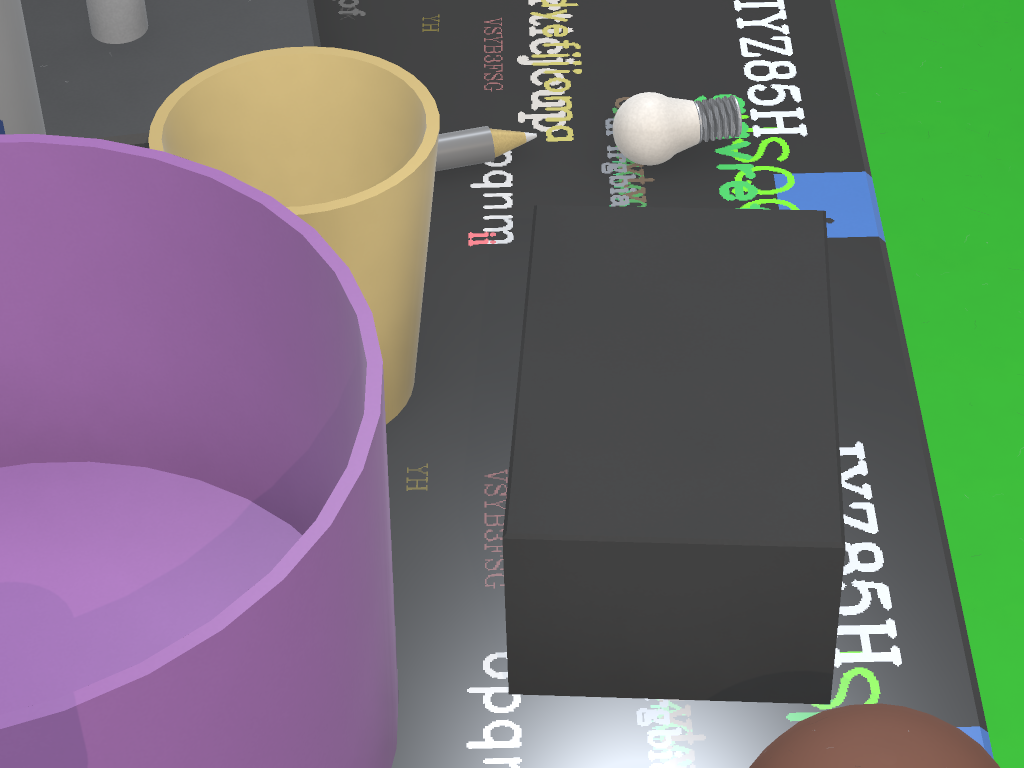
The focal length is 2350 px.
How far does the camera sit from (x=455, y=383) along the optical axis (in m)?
0.581

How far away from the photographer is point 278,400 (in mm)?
515

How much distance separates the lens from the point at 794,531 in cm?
47.0

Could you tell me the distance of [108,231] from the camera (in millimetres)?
511

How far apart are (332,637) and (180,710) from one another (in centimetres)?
4.0

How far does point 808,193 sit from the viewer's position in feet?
2.085

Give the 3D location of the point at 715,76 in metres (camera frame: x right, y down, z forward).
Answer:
(0.059, -0.089, 0.679)

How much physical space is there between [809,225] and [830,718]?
0.496 feet

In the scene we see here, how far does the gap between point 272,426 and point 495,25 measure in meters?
0.220

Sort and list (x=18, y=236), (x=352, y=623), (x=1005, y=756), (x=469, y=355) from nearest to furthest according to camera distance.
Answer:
(x=352, y=623), (x=18, y=236), (x=469, y=355), (x=1005, y=756)

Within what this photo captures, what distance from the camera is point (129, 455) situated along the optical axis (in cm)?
55.3

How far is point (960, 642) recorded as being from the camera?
512mm

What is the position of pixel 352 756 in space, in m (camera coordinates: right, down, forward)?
(-0.031, 0.072, 0.455)

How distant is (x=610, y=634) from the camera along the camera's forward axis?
0.489m

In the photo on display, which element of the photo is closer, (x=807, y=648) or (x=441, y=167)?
(x=807, y=648)

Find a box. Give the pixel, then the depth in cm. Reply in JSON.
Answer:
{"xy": [675, 458], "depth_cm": 48.7}

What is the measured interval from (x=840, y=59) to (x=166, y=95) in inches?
7.67

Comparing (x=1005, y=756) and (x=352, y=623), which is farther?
(x=1005, y=756)
